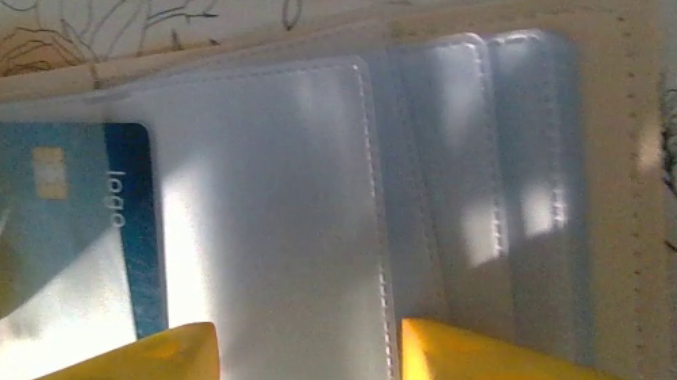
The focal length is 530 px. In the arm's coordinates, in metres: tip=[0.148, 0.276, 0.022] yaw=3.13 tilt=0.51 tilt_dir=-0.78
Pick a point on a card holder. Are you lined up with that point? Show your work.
Card holder: at (637, 95)
Where the gripper would land: (325, 330)
Gap right in the picture ≈ 0.050 m
Gap up in the picture ≈ 0.044 m
Picture right, in the arm's axes = (cos(yaw), sin(yaw)) = (cos(3.13), sin(3.13)) = (-1.000, 0.012)
Picture up, in the arm's axes = (-sin(yaw), cos(yaw)) = (-0.012, -1.000)
Move = gap right * picture right + gap up * picture up = 0.050 * (-1.000, 0.012) + 0.044 * (-0.012, -1.000) = (-0.051, -0.043) m
Target = tip + move = (0.148, 0.276) + (-0.051, -0.043) = (0.097, 0.233) m
Length of the move = sqrt((-0.051)^2 + (-0.043)^2) = 0.067 m
Lined up (within 0.02 m)? 0.067 >= 0.02, so no
